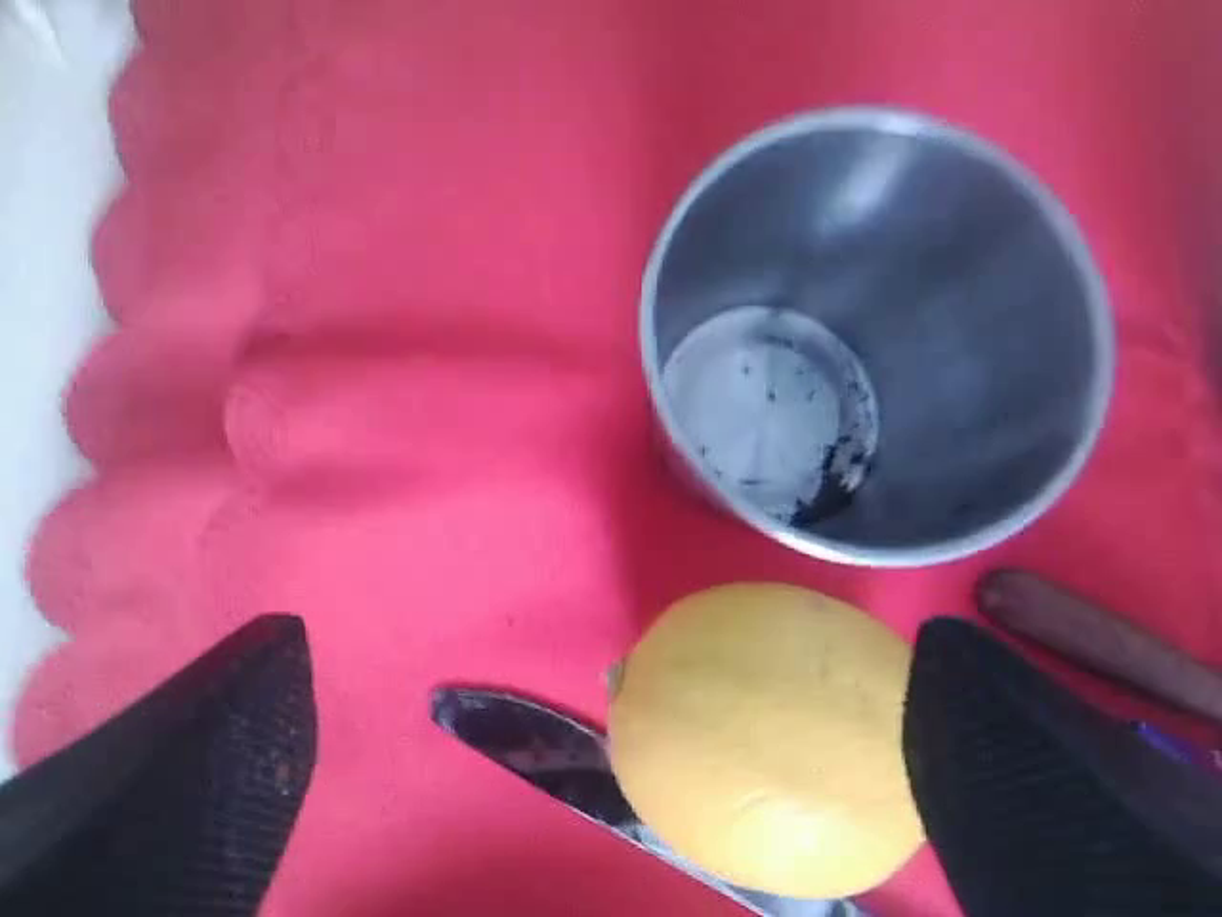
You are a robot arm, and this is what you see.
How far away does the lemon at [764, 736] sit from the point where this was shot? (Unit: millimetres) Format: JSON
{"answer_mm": 165}

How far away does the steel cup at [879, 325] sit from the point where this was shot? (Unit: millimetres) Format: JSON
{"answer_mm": 217}

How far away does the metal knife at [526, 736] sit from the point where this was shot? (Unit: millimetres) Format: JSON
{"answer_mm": 209}

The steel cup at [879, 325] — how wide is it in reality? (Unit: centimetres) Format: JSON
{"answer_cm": 7.7}

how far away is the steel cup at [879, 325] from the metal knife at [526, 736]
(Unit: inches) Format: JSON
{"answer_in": 4.8}

